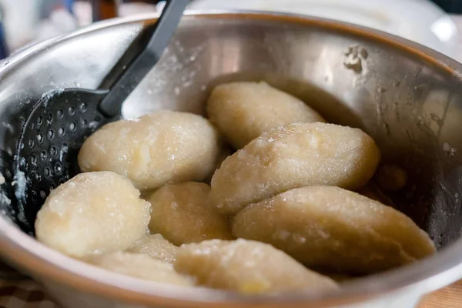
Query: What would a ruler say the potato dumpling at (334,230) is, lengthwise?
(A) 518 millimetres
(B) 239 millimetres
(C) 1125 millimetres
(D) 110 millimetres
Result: D
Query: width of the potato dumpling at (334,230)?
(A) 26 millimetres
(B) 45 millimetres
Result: B
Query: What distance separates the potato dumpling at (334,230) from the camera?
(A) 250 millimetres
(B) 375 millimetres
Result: B
